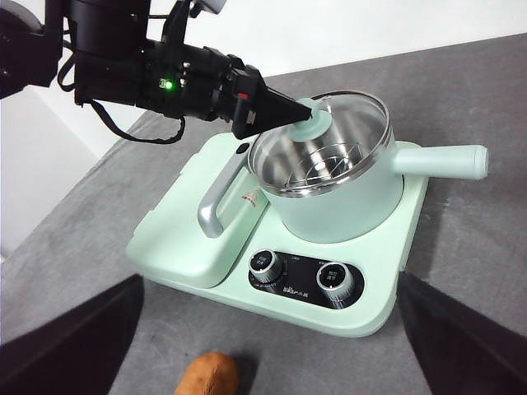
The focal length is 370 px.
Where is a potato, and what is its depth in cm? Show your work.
Location: (211, 375)
Edge pixels: (184, 373), (237, 373)
Size in pixels = 237 - 184 = 53 px
Actual size: about 5.4 cm
Depth = focal length * actual size / size in pixels = 370 * 5.4 / 53 = 37.7 cm
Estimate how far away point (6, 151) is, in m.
1.308
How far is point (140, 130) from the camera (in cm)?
98.6
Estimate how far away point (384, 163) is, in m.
0.364
